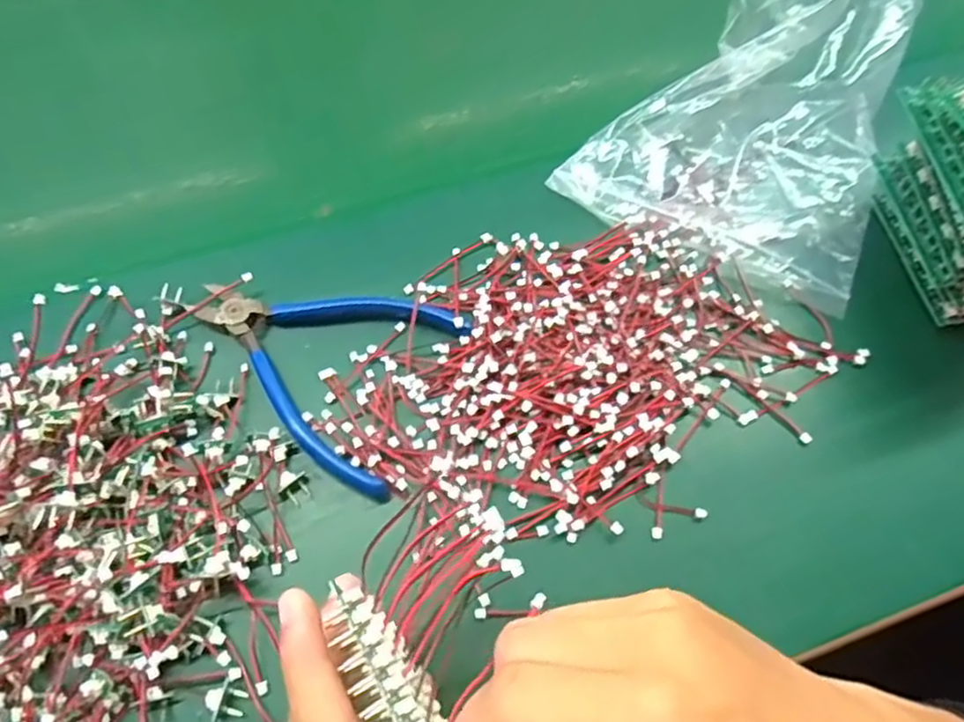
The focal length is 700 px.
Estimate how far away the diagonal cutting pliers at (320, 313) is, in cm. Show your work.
Edge pixels: (207, 285), (387, 500)
True span across the view ≈ 14.3 cm
Apparent span = √((387 - 207)² + (500 - 285)²) = 280 px
Distance from the camera = focal length · true span / apparent span = 700 · 14.3 / 280 = 35.8 cm
